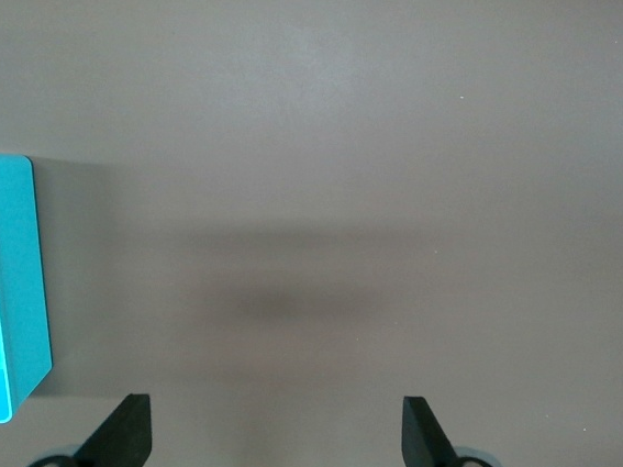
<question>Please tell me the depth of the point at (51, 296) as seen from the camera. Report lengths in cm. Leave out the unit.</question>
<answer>56.8</answer>
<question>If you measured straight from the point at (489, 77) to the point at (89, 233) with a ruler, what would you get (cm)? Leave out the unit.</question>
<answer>53.6</answer>
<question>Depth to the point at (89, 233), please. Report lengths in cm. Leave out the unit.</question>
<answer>54.9</answer>
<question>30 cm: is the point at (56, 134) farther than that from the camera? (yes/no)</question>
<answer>yes</answer>
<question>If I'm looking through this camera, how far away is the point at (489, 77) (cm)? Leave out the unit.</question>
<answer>51.1</answer>
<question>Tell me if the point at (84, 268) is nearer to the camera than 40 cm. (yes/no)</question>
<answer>no</answer>
